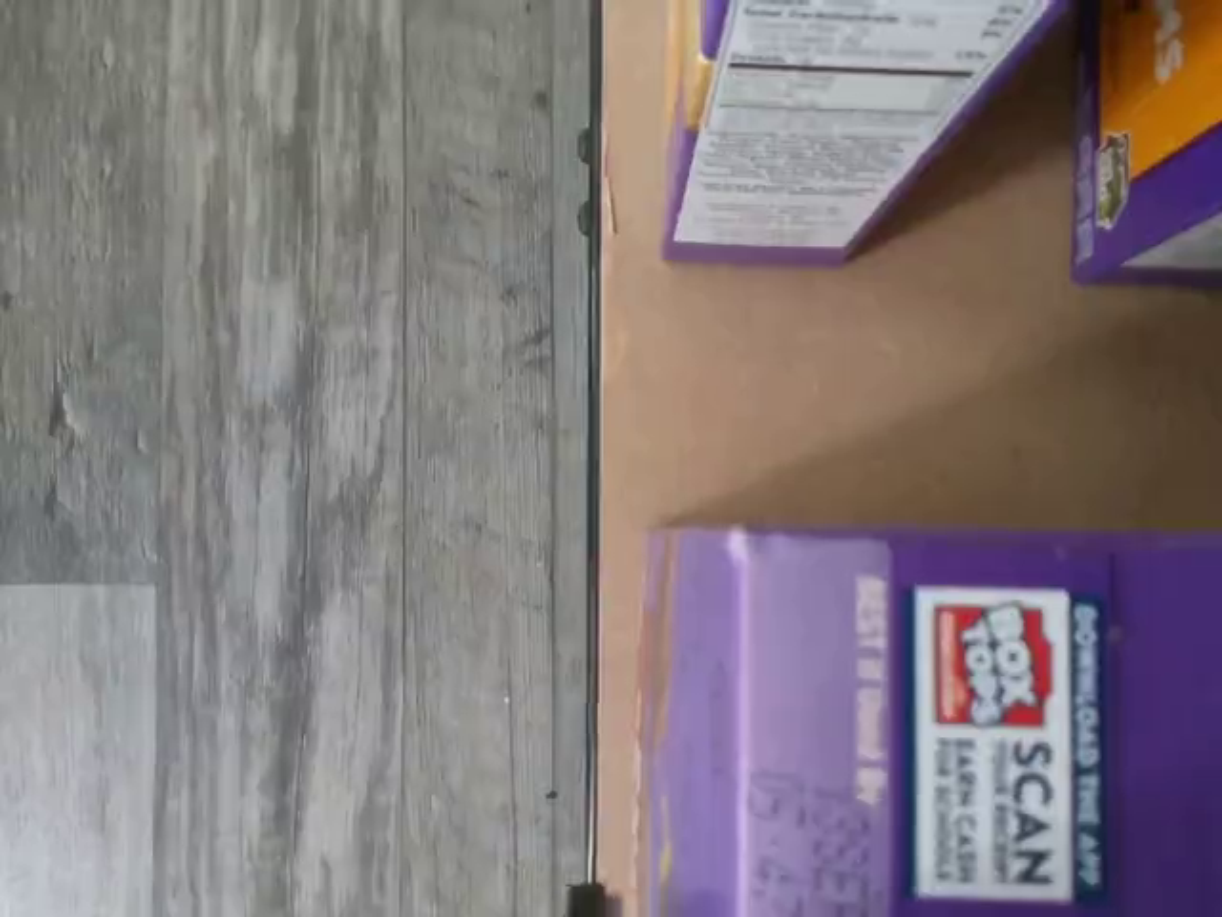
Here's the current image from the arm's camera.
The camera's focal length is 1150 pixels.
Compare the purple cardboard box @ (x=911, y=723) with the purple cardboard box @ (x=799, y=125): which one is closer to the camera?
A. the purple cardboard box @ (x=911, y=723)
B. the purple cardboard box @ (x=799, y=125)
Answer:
A
